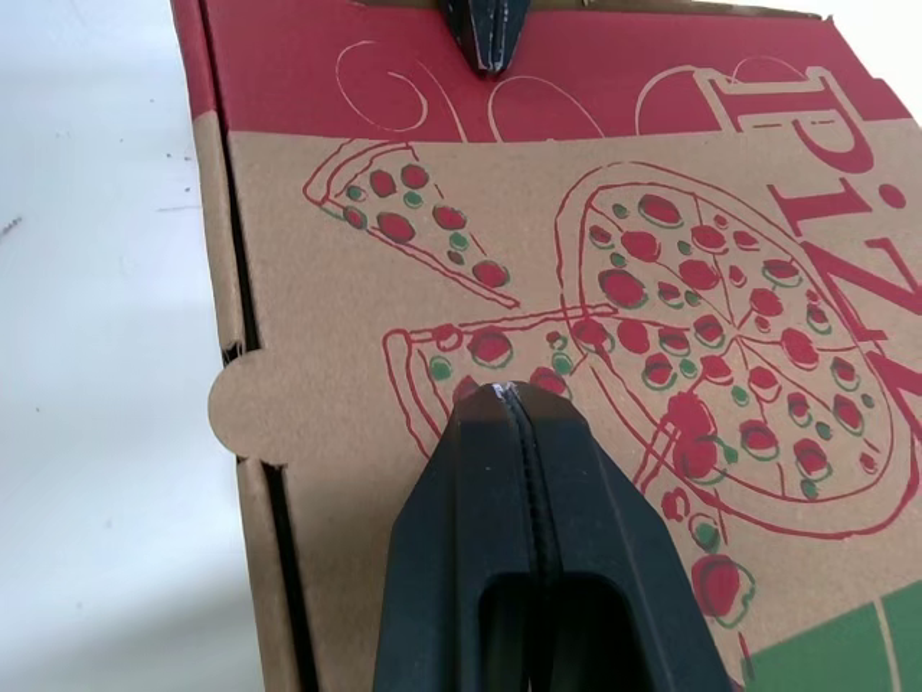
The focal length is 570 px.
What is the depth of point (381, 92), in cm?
13.3
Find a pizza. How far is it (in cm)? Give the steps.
Pixel: (738, 378)
Edges: (594, 170), (816, 536)
Size in pixels = √((816 − 594)² + (536 − 170)²) = 428 px
Real size ≈ 9.6 cm
Depth = focal length × real size / size in pixels = 570 × 9.6 / 428 = 12.8 cm
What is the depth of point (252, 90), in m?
0.122
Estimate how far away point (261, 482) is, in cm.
8.9
